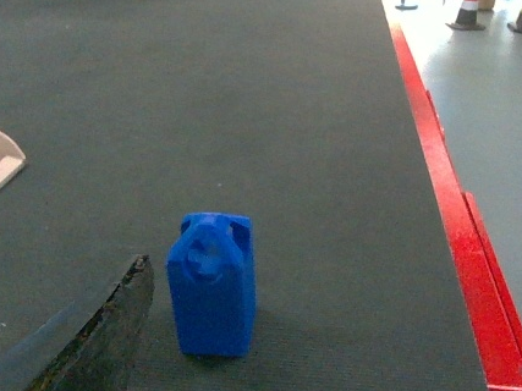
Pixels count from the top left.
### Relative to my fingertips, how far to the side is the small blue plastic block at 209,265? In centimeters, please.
6.9 centimeters to the left, roughly.

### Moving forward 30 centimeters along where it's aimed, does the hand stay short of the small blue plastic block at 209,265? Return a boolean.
False

